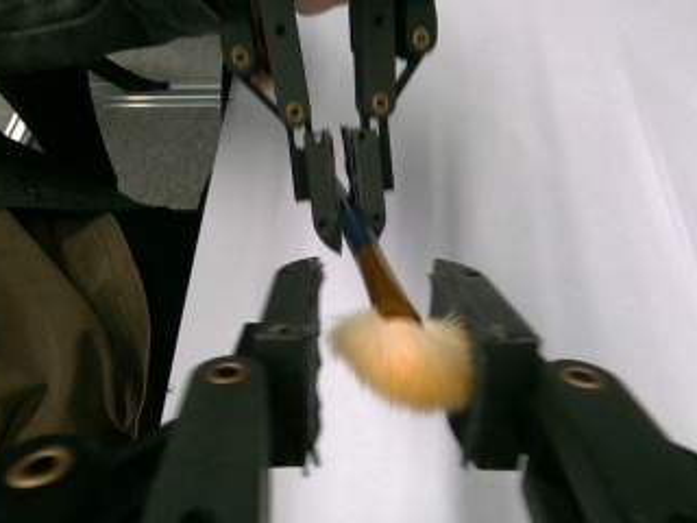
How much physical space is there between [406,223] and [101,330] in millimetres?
234

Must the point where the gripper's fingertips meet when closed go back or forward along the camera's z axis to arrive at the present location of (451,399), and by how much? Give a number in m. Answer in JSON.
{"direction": "back", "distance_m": 0.028}

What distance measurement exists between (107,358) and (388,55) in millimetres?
294

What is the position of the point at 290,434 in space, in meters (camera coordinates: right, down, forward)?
(-0.010, 0.030, 0.082)

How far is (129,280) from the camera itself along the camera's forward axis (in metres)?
0.355

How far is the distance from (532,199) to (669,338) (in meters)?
0.099

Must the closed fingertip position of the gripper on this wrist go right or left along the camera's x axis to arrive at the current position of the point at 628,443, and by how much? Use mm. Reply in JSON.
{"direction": "right", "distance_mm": 31}

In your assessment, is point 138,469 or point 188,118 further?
point 188,118

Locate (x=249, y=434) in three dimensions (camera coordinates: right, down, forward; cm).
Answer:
(-1.3, 2.3, 6.1)

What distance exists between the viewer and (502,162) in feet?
0.965

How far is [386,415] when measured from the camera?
8.89 inches

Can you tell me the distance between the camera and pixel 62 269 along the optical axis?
36.3 cm

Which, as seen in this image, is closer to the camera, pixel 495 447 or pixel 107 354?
pixel 495 447

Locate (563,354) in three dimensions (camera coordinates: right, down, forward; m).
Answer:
(0.105, 0.045, 0.235)

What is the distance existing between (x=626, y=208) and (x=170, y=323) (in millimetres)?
315

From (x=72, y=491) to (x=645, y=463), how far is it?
2.69 inches

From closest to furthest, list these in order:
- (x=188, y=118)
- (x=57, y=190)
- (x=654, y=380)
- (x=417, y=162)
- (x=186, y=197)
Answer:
(x=654, y=380), (x=417, y=162), (x=57, y=190), (x=186, y=197), (x=188, y=118)

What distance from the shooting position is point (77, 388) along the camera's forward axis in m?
0.312

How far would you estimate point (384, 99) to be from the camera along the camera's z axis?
0.151 m

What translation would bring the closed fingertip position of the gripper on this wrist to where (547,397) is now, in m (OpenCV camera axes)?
(0.026, 0.014, -0.041)

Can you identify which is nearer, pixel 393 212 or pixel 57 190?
pixel 393 212

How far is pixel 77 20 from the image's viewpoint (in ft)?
0.849

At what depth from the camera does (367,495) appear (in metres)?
0.210

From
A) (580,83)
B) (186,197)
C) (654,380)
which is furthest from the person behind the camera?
(186,197)

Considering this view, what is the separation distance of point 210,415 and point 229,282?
20.6 centimetres

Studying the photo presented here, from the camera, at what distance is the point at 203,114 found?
1.142 meters

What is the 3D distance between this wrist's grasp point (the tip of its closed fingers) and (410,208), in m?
0.176
